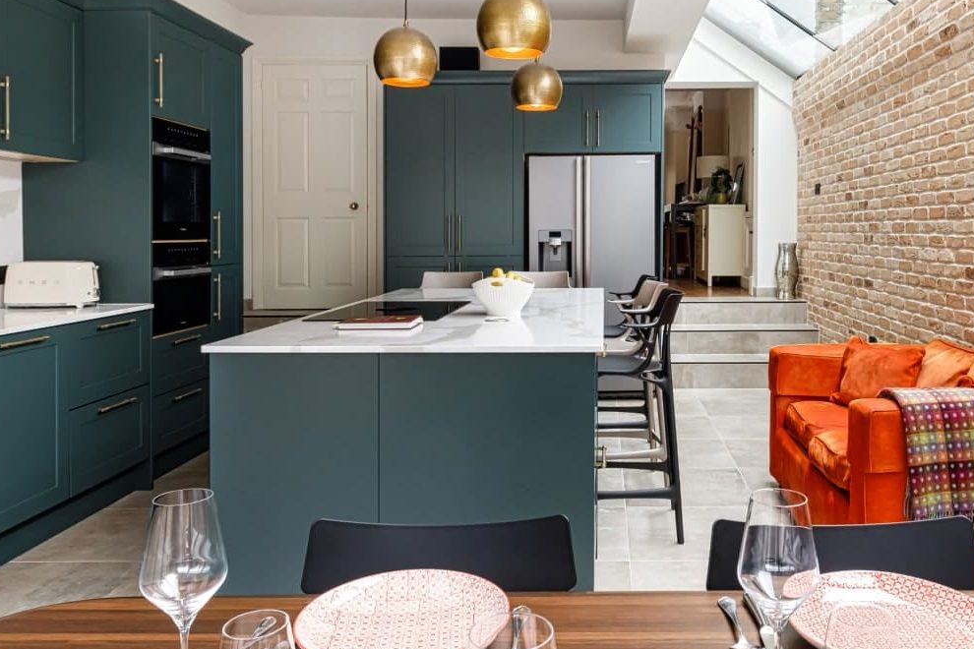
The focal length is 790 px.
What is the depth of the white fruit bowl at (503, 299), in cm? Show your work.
Edge pixels: (473, 290), (534, 290)
True size ≈ 25.4 cm
Apparent size = 534 - 473 = 61 px
Depth = focal length * true size / apparent size = 790 * 25.4 / 61 = 329.0 cm
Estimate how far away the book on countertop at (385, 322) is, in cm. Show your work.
Edge pixels: (337, 324), (423, 322)
True size ≈ 30.6 cm
Apparent size = sqrt((423 - 337)^2 + (324 - 322)^2) = 86 px
Depth = focal length * true size / apparent size = 790 * 30.6 / 86 = 281.1 cm
